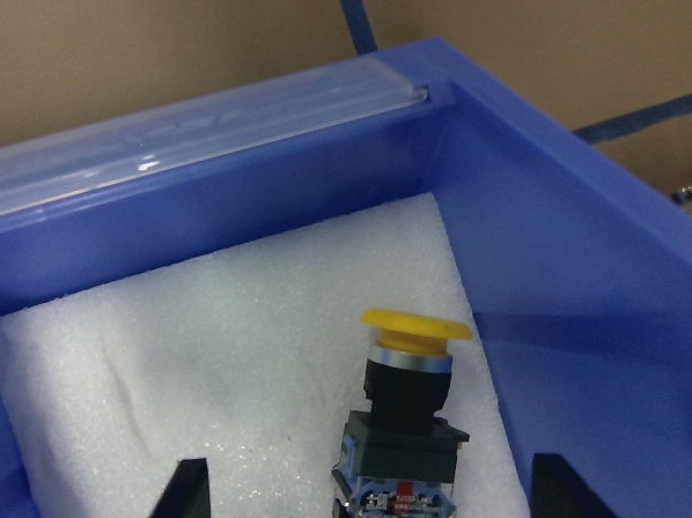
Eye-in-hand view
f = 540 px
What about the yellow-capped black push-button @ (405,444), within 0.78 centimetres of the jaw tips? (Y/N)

N

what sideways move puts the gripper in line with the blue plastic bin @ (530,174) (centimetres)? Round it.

right 4

